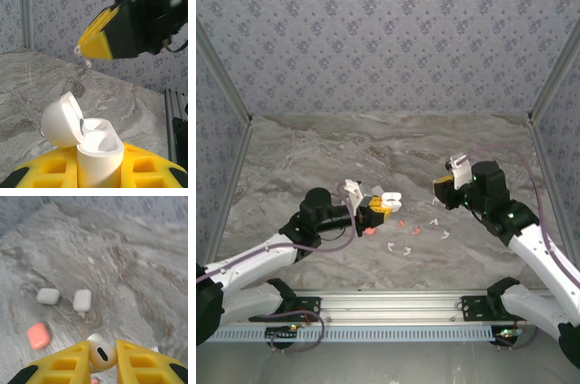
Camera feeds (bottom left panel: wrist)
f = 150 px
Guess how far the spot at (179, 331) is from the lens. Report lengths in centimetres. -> 30.6 cm
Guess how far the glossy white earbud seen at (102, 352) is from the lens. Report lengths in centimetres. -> 8.3 cm
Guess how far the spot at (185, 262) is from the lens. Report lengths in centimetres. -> 39.9 cm
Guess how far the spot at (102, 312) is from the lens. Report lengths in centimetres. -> 36.7 cm
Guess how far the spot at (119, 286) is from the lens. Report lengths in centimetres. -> 39.9 cm
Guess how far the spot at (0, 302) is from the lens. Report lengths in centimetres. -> 45.2 cm
